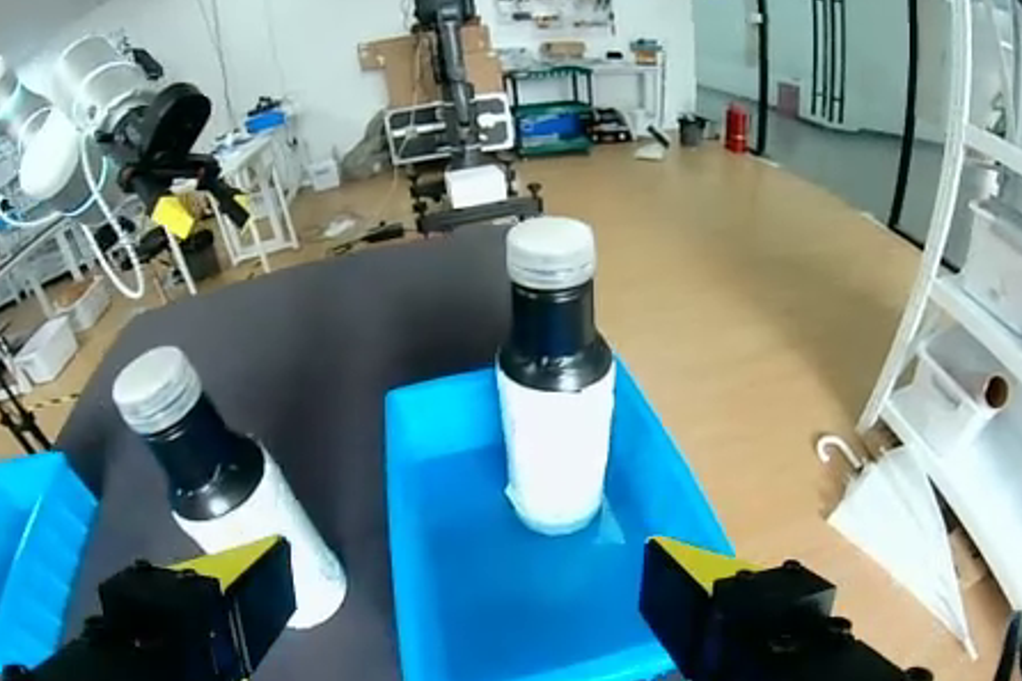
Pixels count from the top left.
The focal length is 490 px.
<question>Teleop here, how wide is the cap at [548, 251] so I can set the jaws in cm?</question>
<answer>3.8 cm</answer>
